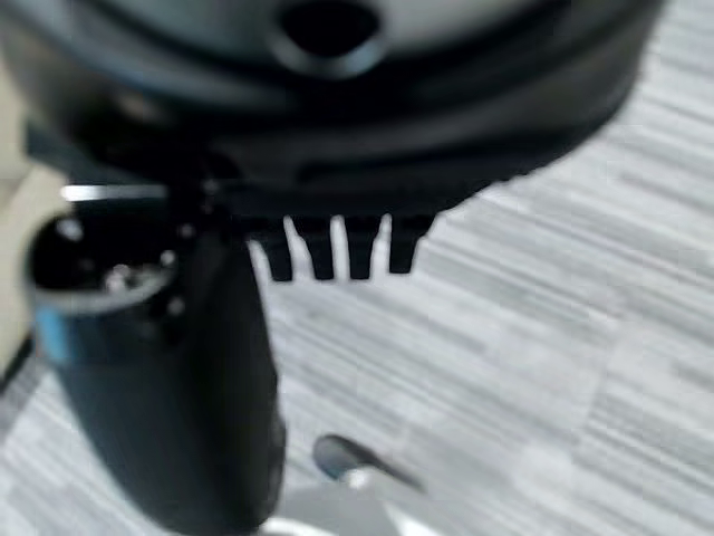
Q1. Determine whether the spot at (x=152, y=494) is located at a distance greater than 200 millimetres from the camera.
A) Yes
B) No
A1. B

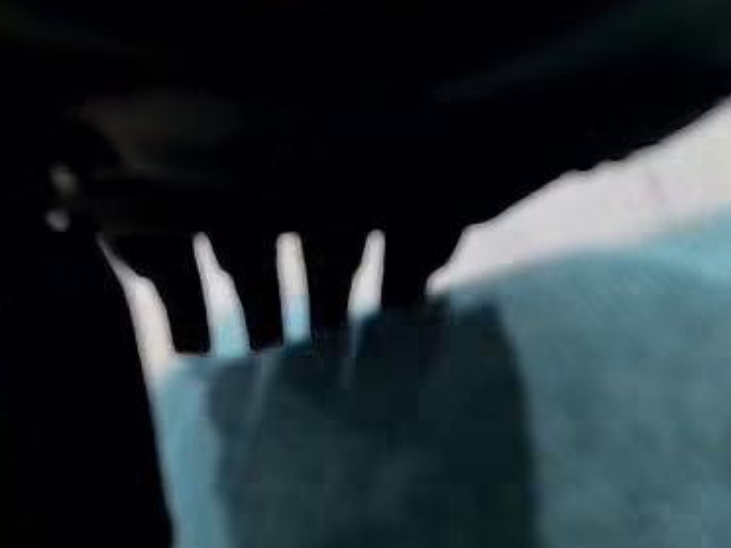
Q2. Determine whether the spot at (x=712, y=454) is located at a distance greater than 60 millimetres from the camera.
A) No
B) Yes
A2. B

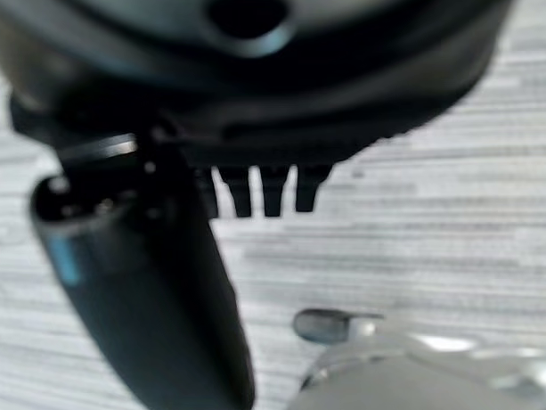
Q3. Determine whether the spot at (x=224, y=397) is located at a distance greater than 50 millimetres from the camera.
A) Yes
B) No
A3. A

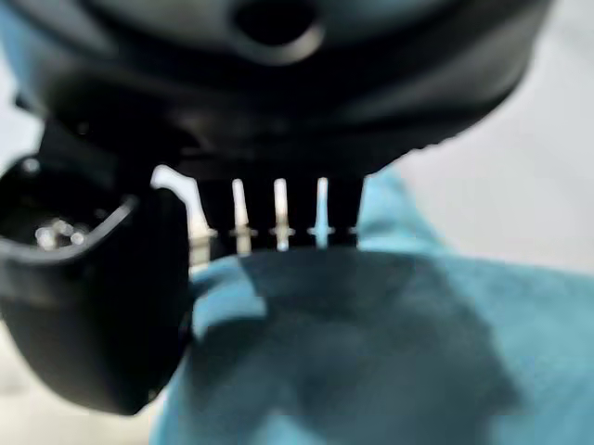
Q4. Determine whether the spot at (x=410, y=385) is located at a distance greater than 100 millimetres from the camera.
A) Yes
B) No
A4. B

